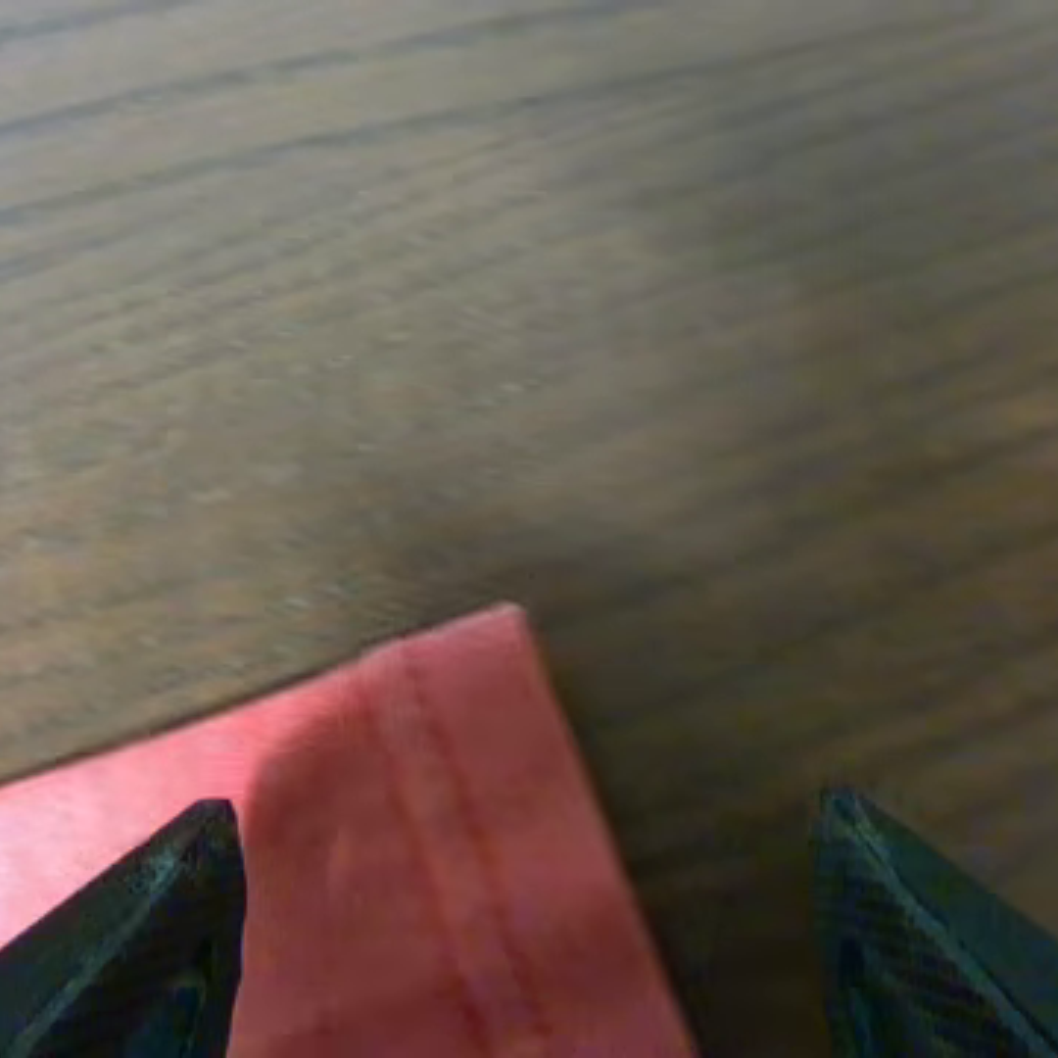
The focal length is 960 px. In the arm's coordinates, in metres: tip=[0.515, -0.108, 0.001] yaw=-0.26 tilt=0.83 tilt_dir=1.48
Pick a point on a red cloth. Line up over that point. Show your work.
Red cloth: pixel (445, 930)
Going straight down, the gripper lands at: (527, 877)
Gap right in the picture ≈ -0.009 m
Gap up in the picture ≈ -0.005 m
Picture right, in the arm's axes = (cos(yaw), sin(yaw)) = (cos(-0.26), sin(-0.26)) = (0.966, -0.257)
Picture up, in the arm's axes = (-sin(yaw), cos(yaw)) = (0.257, 0.966)
Move = gap right × picture right + gap up × picture up = -0.009 × (0.966, -0.257) + (-0.005) × (0.257, 0.966) = (-0.010, -0.003) m
New position = tip + move = (0.515, -0.108) + (-0.010, -0.003) = (0.505, -0.111) m
Length of the move = √((-0.010)² + (-0.003)²) = 0.010 m
Lined up already (within 0.02 m)? 0.010 < 0.02, so yes
